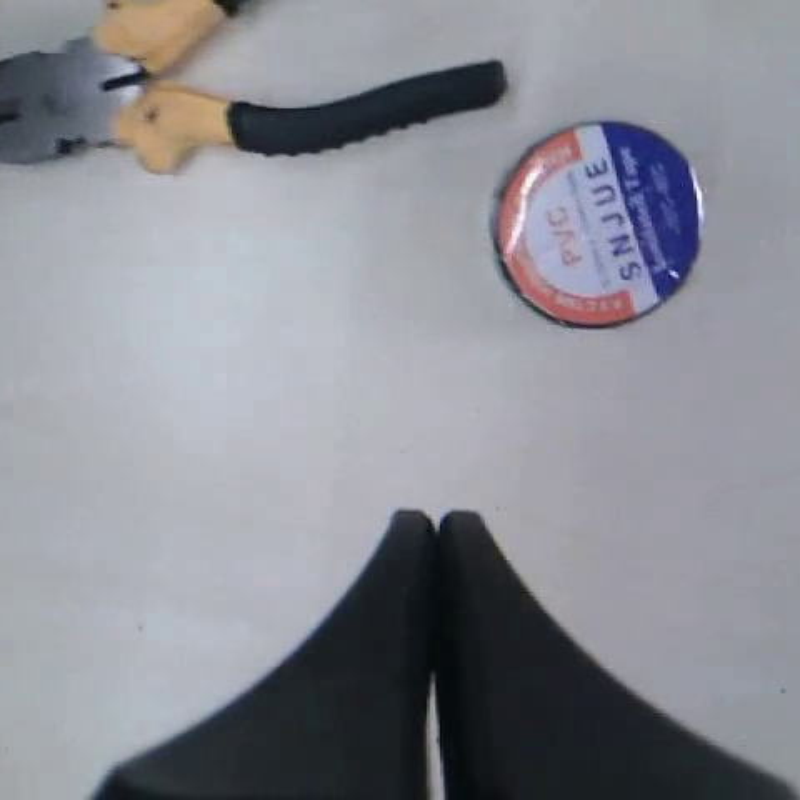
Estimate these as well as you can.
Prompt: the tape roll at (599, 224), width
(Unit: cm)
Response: 5.3cm.

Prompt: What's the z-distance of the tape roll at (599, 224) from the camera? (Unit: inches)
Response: 8.3in.

